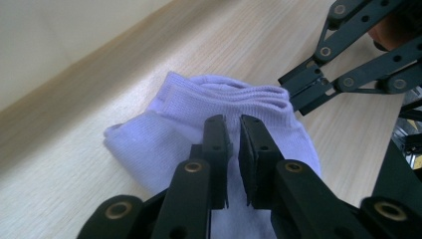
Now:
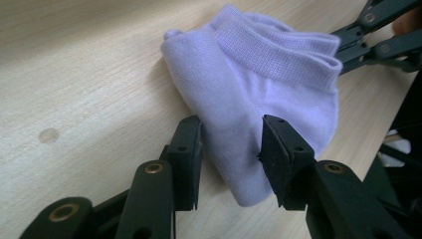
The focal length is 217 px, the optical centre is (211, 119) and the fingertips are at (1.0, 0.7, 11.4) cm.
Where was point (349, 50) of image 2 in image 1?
[310, 90]
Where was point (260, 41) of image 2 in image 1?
[208, 102]
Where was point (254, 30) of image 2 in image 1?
[200, 94]
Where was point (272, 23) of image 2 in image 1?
[223, 81]
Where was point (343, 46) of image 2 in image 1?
[304, 86]
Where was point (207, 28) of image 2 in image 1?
[154, 103]
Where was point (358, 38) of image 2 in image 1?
[318, 76]
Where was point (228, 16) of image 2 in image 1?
[172, 86]
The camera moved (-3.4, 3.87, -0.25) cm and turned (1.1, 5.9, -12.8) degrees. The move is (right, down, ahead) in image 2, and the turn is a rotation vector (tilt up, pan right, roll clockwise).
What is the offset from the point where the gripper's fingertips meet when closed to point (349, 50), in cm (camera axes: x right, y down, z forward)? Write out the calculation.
Match in image 1: (310, 90)
Lens distortion: small
Without the rotation = (310, 90) rotated by (-1.1, -5.9, 12.8) degrees = (287, 115)
Shift in y = 115 - 50 = 65 px
Pixels from centre = 115 - 119 = -4 px
Depth = (focal length × move down - pixels from centre × move ahead) / shift = (217 × 3.87 - (-4) × (-0.25)) / 65 = (839.79 - 1) / 65 = 838.79 / 65 = 12.9 cm
Right of the camera = (x - centre x) × depth / focal length = (349 - 211) × 12.9 / 217 = 8.2 cm
Down from the camera = (y - centre y) × depth / focal length = (50 - 119) × 12.9 / 217 = -4.1 cm
From the fingertips = (right, down, depth) - fingertips = (8.2, -4.1, 12.9) - (1.0, 0.7, 11.4) = (7.2, -4.8, 1.5) cm
Is that point where the fingertips would close? no
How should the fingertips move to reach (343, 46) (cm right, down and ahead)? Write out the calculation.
Match in image 1: (304, 86)
Lens distortion: small
Without the rotation = (304, 86) rotated by (-1.1, -5.9, 12.8) degrees = (283, 110)
Shift in y = 110 - 46 = 64 px
Pixels from centre = 110 - 119 = -9 px
Depth = (focal length × move down - pixels from centre × move ahead) / shift = (217 × 3.87 - (-9) × (-0.25)) / 64 = (839.79 - 2.25) / 64 = 837.54 / 64 = 13.1 cm
Right of the camera ≈ 8.1 cm
Down from the camera ≈ -4.5 cm
From the fingertips = (right, down, depth) - fingertips = (8.1, -4.5, 13.1) - (1.0, 0.7, 11.4) = (7.1, -5.2, 1.7) cm
Is that point where the fingertips would close? no
